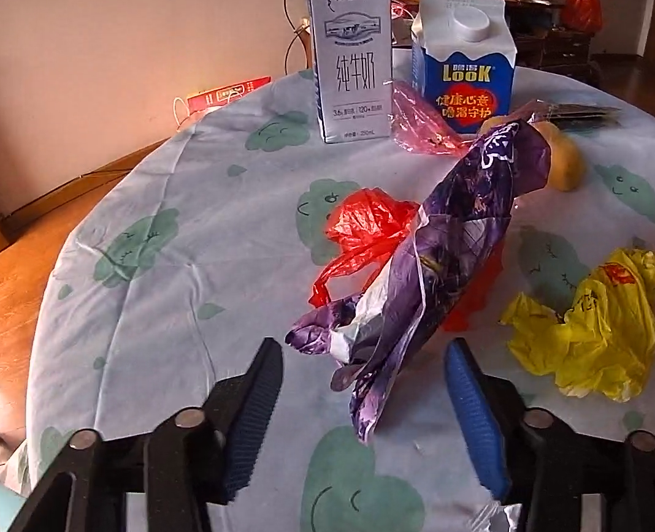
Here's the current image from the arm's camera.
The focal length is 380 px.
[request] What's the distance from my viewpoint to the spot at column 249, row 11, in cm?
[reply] 125.5 cm
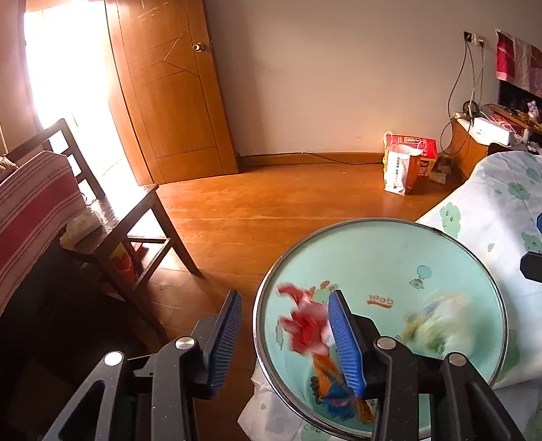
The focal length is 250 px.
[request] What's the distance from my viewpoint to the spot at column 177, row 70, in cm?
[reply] 137.5 cm
